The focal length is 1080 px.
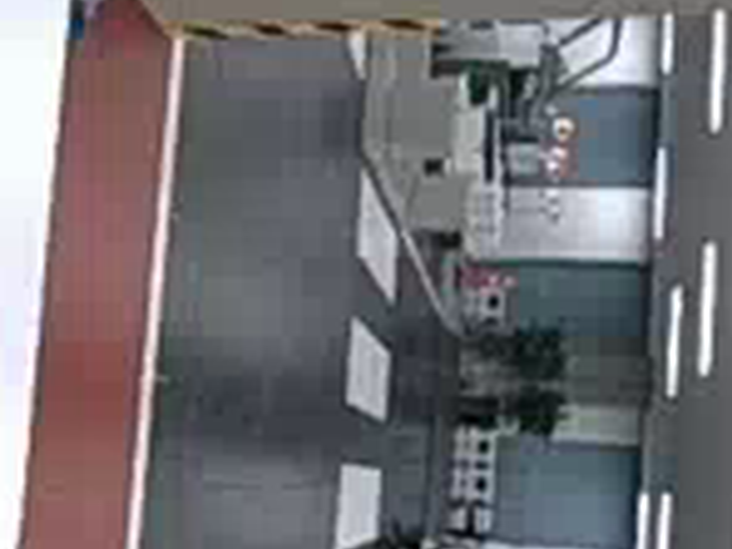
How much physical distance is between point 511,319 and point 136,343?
11.467 meters

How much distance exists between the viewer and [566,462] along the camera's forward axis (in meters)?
14.158

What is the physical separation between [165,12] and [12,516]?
2.614 meters

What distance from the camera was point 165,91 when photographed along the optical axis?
319.1cm

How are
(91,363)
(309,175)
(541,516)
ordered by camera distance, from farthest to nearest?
(541,516)
(309,175)
(91,363)

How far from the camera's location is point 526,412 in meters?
14.251

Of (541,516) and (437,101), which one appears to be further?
(541,516)

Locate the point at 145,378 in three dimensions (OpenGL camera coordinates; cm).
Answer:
(-65.0, -30.3, -309.8)

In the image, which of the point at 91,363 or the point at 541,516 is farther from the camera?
the point at 541,516

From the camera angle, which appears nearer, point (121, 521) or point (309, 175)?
point (121, 521)

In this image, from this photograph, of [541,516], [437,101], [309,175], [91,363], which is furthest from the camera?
[541,516]

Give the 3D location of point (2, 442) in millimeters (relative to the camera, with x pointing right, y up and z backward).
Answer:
(-187, -86, -527)

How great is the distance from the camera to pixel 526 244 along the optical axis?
14032 mm

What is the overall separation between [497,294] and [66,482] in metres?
11.833

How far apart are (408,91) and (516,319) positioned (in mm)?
7134

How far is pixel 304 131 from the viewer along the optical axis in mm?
5177

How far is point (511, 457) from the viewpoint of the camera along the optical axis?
46.854 feet

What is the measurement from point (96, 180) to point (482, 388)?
39.233ft

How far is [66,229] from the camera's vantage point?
8.191ft

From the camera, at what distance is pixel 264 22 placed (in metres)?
3.037

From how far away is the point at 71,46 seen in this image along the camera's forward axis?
2.390m

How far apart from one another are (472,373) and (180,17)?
1161.9cm

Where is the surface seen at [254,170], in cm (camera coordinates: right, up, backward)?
(-45.2, 40.6, -427.3)
